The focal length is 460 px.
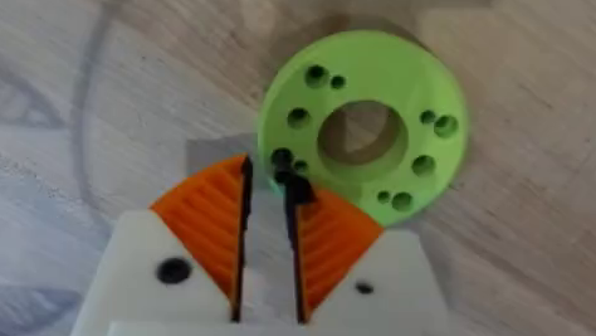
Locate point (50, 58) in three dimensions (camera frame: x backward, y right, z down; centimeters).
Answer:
(-19.7, -11.1, -4.9)

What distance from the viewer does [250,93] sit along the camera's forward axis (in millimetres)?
206

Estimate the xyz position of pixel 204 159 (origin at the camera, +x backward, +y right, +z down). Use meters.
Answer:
(-0.219, -0.045, -0.004)

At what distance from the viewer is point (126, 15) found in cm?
19.1

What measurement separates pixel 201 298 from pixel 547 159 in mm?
175

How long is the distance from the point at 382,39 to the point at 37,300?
23.2 cm

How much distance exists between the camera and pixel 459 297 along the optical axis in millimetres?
255

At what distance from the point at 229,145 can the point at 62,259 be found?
116 millimetres

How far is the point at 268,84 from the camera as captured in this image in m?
0.20

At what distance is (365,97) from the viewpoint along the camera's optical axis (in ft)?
0.62

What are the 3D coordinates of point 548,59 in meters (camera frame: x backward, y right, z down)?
(-0.203, 0.106, -0.046)

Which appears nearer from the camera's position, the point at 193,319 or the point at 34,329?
the point at 193,319

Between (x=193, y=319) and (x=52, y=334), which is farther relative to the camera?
(x=52, y=334)

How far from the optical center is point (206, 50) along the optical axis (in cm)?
19.8

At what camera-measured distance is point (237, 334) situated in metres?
0.11

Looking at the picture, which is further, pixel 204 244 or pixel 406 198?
pixel 406 198

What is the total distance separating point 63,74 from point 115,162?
0.154 feet

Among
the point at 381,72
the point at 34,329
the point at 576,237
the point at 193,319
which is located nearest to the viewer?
the point at 193,319

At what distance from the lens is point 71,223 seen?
23.2 centimetres

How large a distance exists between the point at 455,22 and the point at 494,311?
0.16 metres

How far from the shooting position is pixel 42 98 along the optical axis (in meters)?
0.20

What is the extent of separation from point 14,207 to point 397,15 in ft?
0.68

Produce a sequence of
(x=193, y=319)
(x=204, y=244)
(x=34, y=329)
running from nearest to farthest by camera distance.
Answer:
1. (x=193, y=319)
2. (x=204, y=244)
3. (x=34, y=329)
